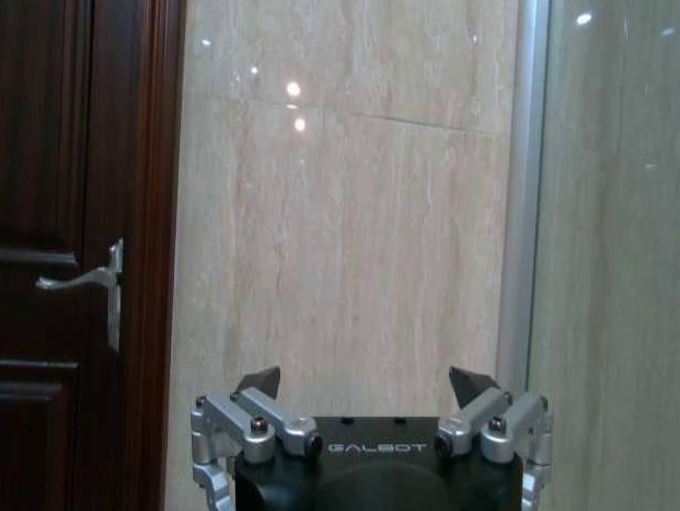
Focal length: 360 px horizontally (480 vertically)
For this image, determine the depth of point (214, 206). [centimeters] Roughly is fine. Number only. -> 54
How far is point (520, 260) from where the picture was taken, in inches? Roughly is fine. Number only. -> 22
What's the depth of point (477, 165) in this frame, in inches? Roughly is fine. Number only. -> 22
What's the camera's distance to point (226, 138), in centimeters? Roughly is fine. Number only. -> 54
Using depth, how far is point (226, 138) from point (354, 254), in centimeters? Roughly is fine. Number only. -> 23
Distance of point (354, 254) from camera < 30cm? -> no
